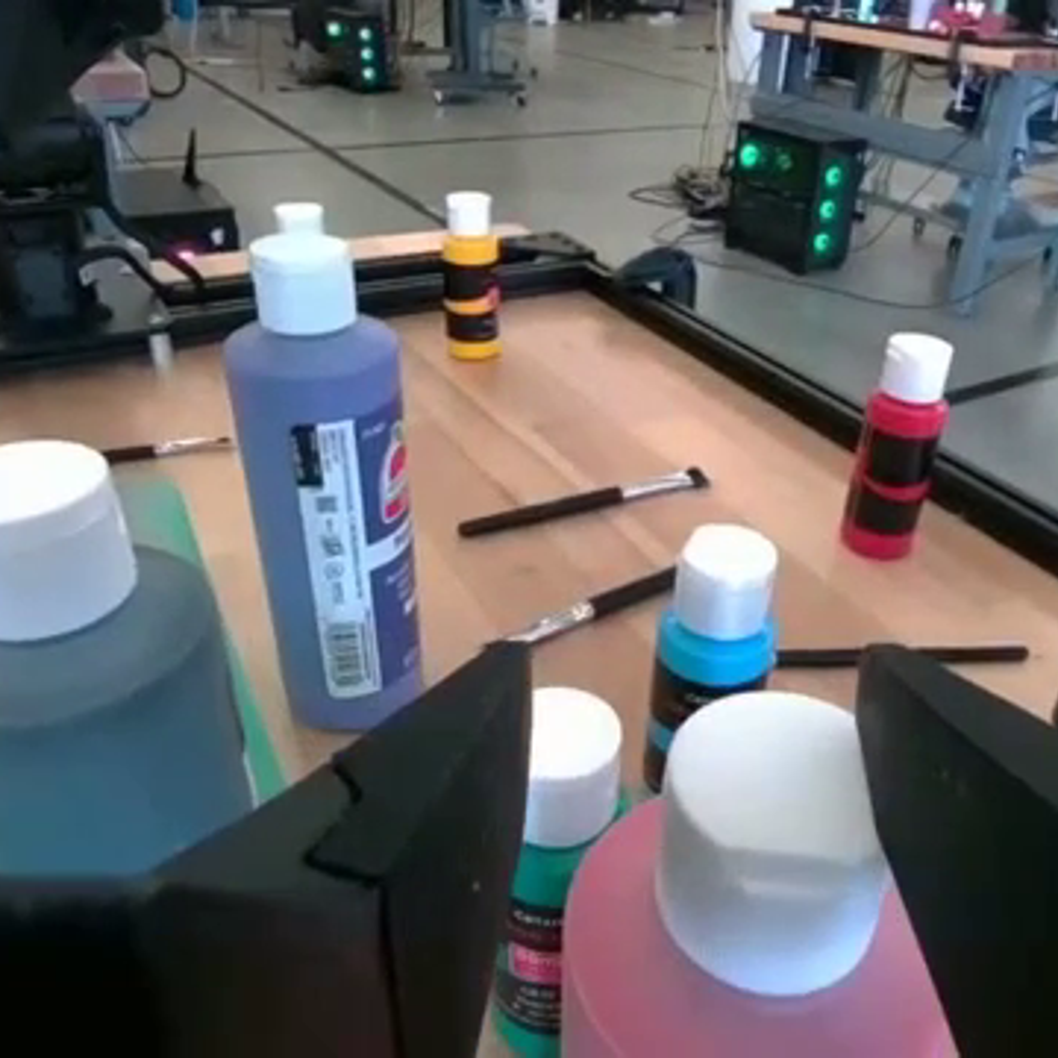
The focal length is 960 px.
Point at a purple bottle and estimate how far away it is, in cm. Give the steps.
Pixel: (315, 395)
Endpoints: (246, 472), (404, 461)
Apparent size = sqrt((404 - 246)^2 + (472 - 461)^2) = 158 px
True size: about 4.6 cm
Depth = focal length * true size / apparent size = 960 * 4.6 / 158 = 27.9 cm
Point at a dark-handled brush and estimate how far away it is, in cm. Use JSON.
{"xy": [592, 501], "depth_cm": 46.3}
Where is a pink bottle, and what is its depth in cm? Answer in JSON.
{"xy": [742, 953], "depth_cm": 10.6}
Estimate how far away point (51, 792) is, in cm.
14.8
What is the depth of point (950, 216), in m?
3.515
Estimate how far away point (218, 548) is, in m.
0.420
